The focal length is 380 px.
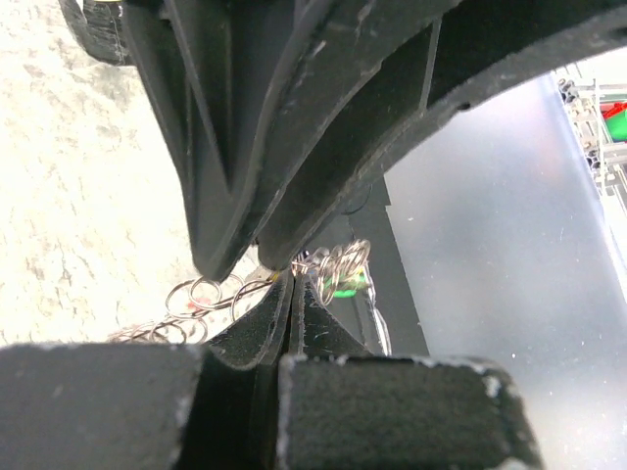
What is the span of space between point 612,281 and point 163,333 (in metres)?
0.622

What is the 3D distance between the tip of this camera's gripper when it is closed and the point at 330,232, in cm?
29.8

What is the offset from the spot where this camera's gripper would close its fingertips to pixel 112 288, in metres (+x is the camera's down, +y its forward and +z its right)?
(0.031, 0.218, -0.187)

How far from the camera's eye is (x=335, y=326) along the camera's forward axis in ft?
0.305

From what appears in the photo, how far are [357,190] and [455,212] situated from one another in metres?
0.435

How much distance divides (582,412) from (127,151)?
635 mm

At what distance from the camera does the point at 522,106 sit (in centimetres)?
59.9

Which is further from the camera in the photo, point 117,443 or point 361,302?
point 361,302

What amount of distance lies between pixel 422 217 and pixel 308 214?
0.399 metres

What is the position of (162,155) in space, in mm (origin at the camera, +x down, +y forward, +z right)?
(-89, 413, -162)

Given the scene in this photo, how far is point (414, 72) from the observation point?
8.6 centimetres

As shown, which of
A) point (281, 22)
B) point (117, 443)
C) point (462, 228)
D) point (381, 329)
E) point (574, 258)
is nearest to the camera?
point (117, 443)

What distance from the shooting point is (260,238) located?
0.135 metres

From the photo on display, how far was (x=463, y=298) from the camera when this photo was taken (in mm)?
478

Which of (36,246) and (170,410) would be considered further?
(36,246)

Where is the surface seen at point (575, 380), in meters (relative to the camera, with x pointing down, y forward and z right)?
(0.188, 0.498, 0.346)

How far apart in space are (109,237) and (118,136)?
111mm

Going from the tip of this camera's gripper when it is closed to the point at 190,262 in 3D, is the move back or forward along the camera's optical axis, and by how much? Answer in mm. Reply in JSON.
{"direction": "forward", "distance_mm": 246}

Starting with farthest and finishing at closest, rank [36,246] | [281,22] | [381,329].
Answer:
[381,329] > [36,246] > [281,22]

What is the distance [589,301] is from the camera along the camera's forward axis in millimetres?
540

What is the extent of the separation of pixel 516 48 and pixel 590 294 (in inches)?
23.79

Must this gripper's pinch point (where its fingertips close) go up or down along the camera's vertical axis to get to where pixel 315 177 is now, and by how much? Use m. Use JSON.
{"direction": "up", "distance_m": 0.035}

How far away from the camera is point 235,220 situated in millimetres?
95

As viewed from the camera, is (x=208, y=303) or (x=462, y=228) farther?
(x=462, y=228)

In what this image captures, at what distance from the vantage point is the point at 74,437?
0.096 ft

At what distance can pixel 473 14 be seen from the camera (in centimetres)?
7.7

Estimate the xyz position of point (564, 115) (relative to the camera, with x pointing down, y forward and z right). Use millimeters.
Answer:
(-202, 625, 416)
